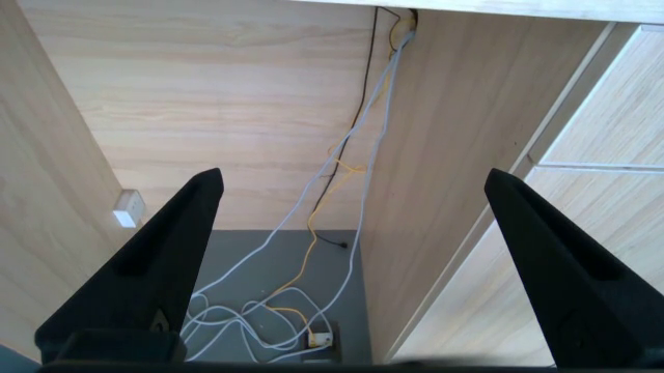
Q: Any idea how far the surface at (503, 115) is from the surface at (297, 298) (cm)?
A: 81.5 cm.
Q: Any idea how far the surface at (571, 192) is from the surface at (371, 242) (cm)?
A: 62.4 cm.
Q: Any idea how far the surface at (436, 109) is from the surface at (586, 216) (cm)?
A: 24.9 cm.
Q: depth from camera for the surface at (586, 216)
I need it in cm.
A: 40.2 cm.
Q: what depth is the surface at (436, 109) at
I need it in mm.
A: 538 mm.
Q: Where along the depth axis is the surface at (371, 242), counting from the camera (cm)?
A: 95.9 cm.
